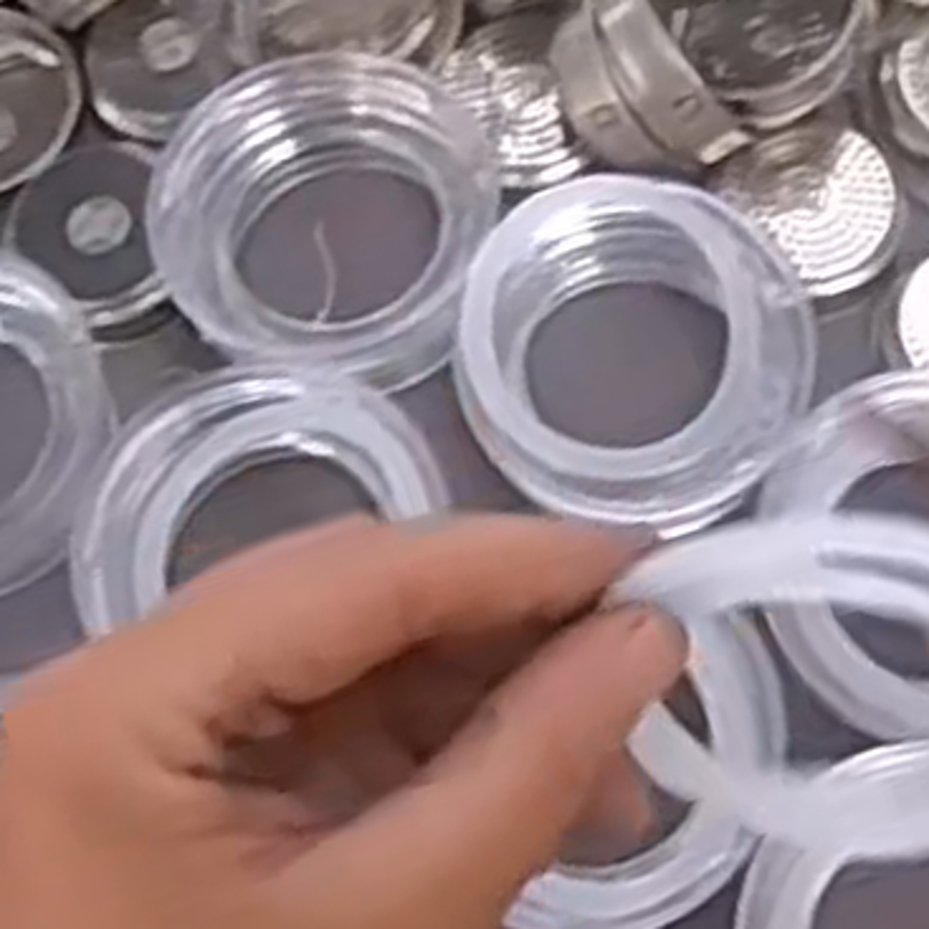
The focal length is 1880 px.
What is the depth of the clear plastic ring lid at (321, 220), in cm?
38.8
